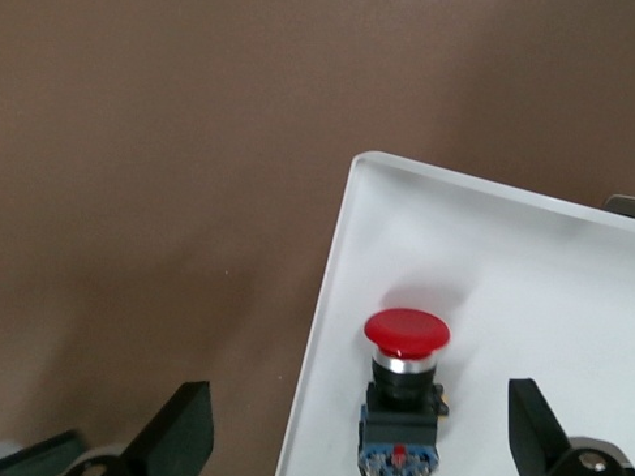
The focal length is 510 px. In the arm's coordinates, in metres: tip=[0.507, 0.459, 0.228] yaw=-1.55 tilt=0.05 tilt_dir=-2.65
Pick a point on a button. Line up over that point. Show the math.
Button: at (406, 391)
Going straight down, the gripper lands at: (365, 301)
Offset right in the picture ≈ 0.017 m
Offset up in the picture ≈ -0.032 m
Picture right, in the arm's axes = (cos(yaw), sin(yaw)) = (cos(-1.55), sin(-1.55)) = (0.021, -1.000)
Picture up, in the arm's axes = (-sin(yaw), cos(yaw)) = (1.000, 0.021)
Move = offset right · picture right + offset up · picture up = 0.017 · (0.021, -1.000) + (-0.032) · (1.000, 0.021) = (-0.032, -0.018) m
New position = tip + move = (0.507, 0.459) + (-0.032, -0.018) = (0.475, 0.441) m
Distance to move = √((-0.032)² + (-0.018)²) = 0.037 m
Lined up to begin with (within 0.02 m)? 0.037 ≥ 0.02, so no
